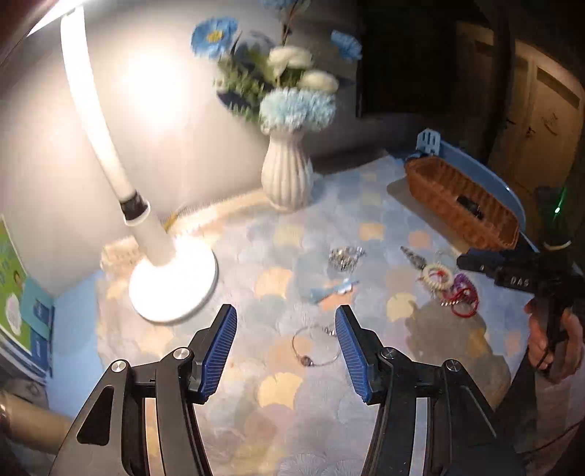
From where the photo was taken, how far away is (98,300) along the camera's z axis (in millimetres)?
302

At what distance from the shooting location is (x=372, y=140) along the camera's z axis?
21.04 inches

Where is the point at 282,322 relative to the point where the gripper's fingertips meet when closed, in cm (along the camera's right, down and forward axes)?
(-0.6, 5.8, 15.1)

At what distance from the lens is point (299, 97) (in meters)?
0.248

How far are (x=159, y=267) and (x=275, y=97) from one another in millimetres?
306

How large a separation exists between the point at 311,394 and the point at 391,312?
15.0cm

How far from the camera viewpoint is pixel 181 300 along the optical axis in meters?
0.290

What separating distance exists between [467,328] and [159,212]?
1.849 ft

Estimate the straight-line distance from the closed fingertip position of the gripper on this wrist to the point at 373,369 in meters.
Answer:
0.069

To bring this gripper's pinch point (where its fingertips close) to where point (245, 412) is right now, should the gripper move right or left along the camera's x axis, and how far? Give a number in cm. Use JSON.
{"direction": "left", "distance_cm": 4.8}

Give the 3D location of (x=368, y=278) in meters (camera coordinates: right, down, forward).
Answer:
(0.118, 0.041, 0.316)

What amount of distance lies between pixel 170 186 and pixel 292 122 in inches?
9.78

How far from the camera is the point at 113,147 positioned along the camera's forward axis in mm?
189

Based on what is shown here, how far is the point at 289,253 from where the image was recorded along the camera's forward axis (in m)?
0.354

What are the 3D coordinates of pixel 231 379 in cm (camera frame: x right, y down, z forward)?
(-6.7, 15.4, 23.3)

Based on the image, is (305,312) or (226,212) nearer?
(305,312)

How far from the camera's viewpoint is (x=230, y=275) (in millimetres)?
332

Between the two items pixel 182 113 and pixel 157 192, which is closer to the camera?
pixel 182 113

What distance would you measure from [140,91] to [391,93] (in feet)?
1.493

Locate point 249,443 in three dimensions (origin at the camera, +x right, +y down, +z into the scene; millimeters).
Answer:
(-42, 213, 179)

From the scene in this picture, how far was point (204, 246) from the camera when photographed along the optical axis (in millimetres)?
354

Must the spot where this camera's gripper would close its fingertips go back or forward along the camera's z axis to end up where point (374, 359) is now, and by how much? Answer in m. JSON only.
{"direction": "back", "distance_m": 0.057}

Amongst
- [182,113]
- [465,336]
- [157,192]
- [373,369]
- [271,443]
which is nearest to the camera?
[373,369]

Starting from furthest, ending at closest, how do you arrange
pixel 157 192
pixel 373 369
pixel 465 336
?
pixel 157 192, pixel 465 336, pixel 373 369

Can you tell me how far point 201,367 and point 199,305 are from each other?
246 millimetres

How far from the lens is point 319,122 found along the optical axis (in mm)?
273
